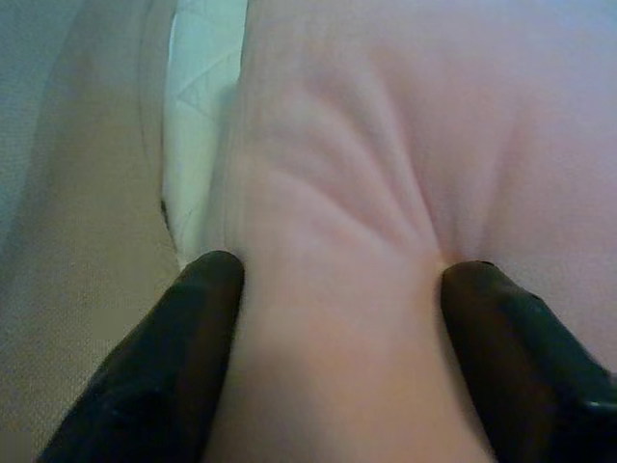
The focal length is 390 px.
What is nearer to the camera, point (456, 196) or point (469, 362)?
point (469, 362)

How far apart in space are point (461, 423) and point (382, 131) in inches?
2.86

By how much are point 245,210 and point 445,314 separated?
5.8 cm

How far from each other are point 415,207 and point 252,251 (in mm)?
44

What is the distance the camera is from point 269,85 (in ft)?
0.386

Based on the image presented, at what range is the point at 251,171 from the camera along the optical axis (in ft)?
0.366

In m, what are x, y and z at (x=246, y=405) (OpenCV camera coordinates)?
(-0.012, 0.033, 0.075)

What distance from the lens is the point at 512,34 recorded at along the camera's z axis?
0.107 m

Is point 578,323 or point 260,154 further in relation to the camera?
point 260,154

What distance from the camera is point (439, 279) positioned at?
0.097m

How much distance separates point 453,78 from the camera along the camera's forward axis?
105 mm

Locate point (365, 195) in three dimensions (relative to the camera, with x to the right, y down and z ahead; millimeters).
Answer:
(15, -10, 103)

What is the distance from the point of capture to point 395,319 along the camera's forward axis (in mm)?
91

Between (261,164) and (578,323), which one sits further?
(261,164)

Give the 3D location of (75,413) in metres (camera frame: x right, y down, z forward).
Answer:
(-0.037, 0.028, 0.061)

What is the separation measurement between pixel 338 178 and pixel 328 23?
0.172ft

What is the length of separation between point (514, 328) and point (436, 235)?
0.121 ft

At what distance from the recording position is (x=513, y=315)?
7.0 cm

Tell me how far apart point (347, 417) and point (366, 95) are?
0.082 metres

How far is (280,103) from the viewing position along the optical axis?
11.3 centimetres

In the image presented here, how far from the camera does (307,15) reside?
124 mm
